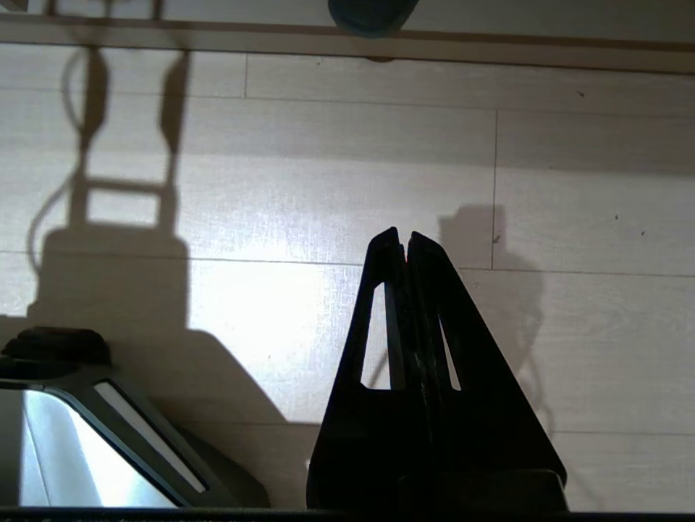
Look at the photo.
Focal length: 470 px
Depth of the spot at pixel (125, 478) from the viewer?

Estimated at 330 mm.

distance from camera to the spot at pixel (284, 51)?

Somewhere near 569 mm.

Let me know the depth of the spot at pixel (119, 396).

The depth is 378 mm.

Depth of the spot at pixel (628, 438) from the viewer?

571 mm or so.

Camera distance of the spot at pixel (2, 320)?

I'd estimate 590 mm.

